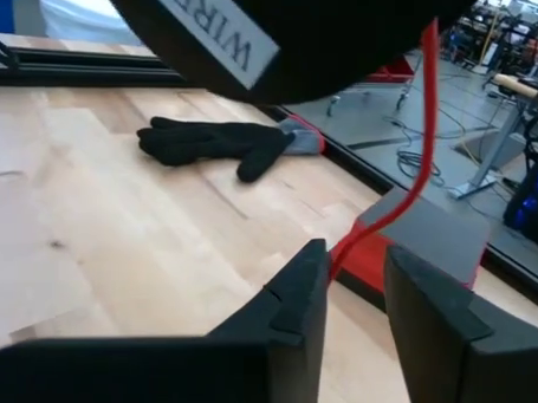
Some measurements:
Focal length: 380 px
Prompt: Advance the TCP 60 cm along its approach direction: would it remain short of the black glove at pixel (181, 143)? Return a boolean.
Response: false

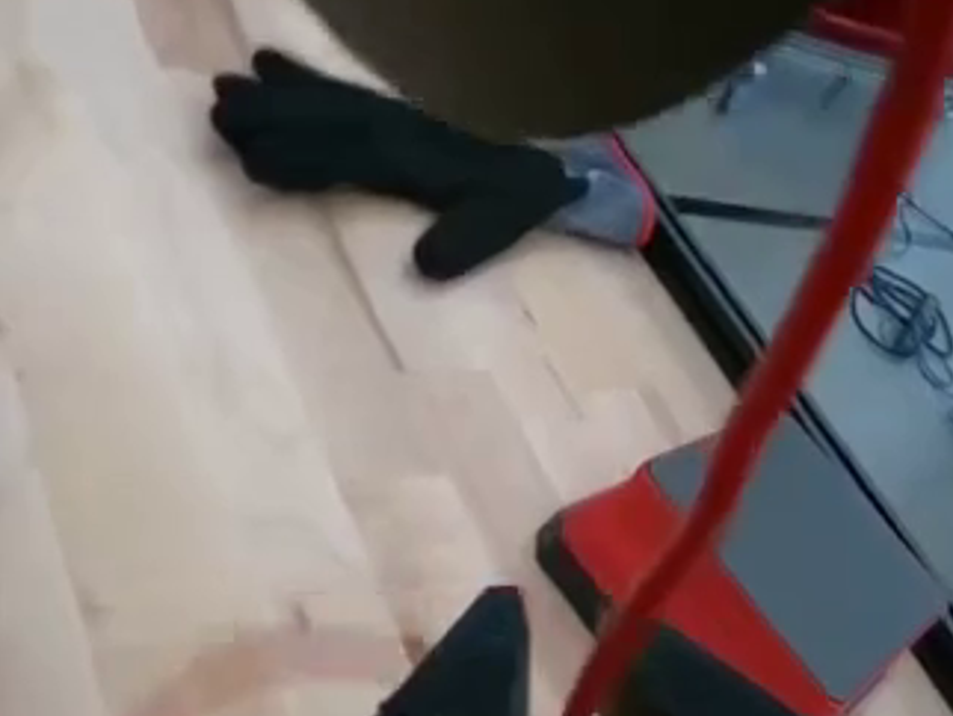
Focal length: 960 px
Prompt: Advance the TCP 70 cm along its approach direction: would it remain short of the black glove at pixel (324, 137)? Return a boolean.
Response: false

